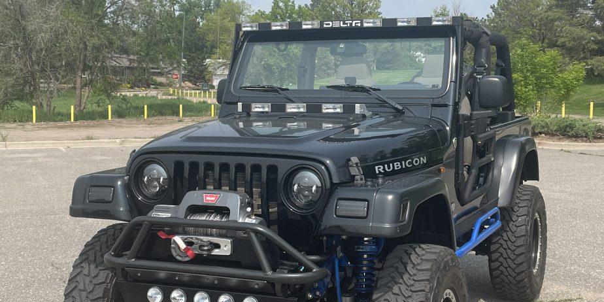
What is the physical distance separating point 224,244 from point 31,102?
27.9m

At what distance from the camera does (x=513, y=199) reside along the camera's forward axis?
539 cm

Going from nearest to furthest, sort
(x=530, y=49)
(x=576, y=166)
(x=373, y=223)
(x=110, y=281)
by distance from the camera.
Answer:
(x=373, y=223) < (x=110, y=281) < (x=576, y=166) < (x=530, y=49)

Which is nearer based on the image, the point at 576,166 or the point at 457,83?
the point at 457,83

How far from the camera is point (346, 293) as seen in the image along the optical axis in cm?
374

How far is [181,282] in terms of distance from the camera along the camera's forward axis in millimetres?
3508

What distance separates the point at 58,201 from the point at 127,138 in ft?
29.7

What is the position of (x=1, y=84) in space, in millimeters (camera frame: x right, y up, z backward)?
(-11519, 2544, -27953)

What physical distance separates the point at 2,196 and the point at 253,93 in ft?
22.4

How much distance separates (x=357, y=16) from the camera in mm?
58156

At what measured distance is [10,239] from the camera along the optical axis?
782 centimetres

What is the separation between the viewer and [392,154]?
383 centimetres

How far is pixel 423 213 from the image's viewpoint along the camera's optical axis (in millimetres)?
4148

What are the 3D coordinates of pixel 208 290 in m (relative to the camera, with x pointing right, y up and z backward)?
(-0.44, -0.66, -3.43)

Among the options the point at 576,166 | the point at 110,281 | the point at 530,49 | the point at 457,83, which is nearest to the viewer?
the point at 110,281

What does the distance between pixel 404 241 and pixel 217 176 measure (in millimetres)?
1167

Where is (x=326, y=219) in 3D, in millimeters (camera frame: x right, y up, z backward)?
(113, -317, -3348)

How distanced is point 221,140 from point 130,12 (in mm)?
28365

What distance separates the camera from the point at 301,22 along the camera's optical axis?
17.0 feet

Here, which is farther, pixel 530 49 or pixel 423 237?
pixel 530 49

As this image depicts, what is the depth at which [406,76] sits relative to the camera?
4.97 metres

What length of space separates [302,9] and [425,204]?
5922 centimetres

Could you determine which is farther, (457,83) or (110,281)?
(457,83)
